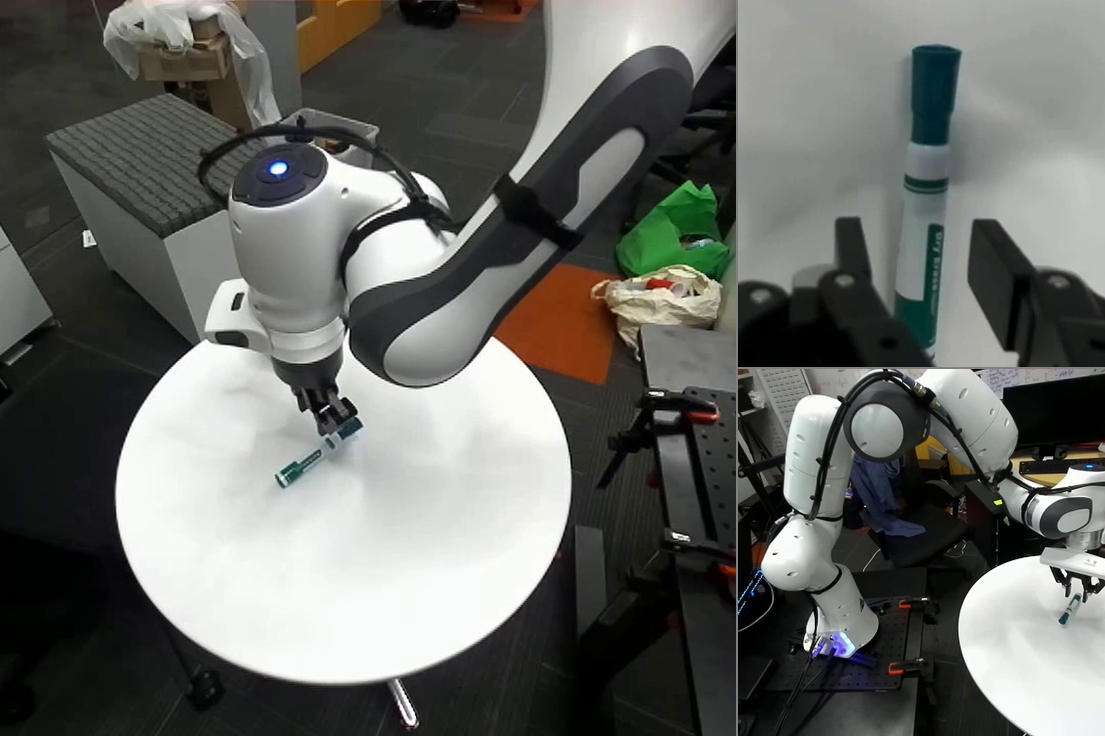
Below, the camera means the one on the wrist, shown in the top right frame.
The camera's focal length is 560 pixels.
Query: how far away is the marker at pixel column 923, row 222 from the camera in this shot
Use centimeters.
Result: Looks like 23.0 cm.
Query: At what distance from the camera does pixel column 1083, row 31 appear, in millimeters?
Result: 234 mm, roughly.
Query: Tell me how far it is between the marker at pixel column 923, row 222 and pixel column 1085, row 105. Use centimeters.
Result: The distance is about 7.9 cm.
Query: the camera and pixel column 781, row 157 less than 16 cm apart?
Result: No
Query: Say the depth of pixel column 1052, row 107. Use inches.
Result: The camera is 9.4 in from pixel column 1052, row 107.
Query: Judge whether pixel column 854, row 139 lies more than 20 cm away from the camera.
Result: Yes
